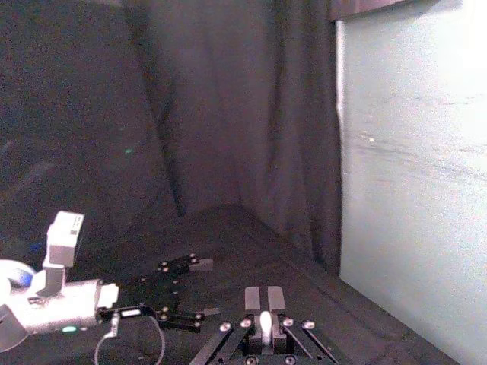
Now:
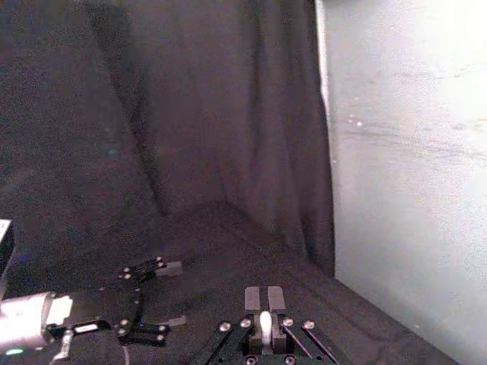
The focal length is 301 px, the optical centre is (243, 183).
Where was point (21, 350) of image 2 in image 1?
[75, 328]
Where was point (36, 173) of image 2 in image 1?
[69, 170]
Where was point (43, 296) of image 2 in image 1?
[95, 282]
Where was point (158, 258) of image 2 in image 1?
[192, 255]
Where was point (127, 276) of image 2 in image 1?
[165, 269]
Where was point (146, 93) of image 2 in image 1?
[174, 100]
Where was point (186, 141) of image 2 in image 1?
[207, 147]
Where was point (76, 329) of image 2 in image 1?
[122, 313]
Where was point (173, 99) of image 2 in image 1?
[198, 106]
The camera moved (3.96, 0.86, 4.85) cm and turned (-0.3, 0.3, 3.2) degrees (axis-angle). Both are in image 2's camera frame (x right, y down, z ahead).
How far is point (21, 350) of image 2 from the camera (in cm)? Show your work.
Match in image 1: (75, 328)
Lens distortion: small
Corrected for the turn = (75, 328) rotated by (0.3, -0.3, -3.2) degrees = (82, 336)
Shift in x = 82 - 21 = 61 px
Pixels from centre = 82 - 243 = -161 px
Depth = (focal length × move right - pixels from centre × move ahead) / shift = (301 × 3.96 - (-161) × 4.85) / 61 = (1191.96 - (-780.85)) / 61 = 1972.81 / 61 = 32.3 cm
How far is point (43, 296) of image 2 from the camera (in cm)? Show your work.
Match in image 1: (95, 282)
Lens distortion: small
Corrected for the turn = (95, 282) rotated by (0.3, -0.3, -3.2) degrees = (99, 289)
Shift in x = 99 - 43 = 56 px
Pixels from centre = 99 - 243 = -144 px
Depth = (focal length × move right - pixels from centre × move ahead) / shift = (301 × 3.96 - (-144) × 4.85) / 56 = (1191.96 - (-698.4)) / 56 = 1890.36 / 56 = 33.8 cm
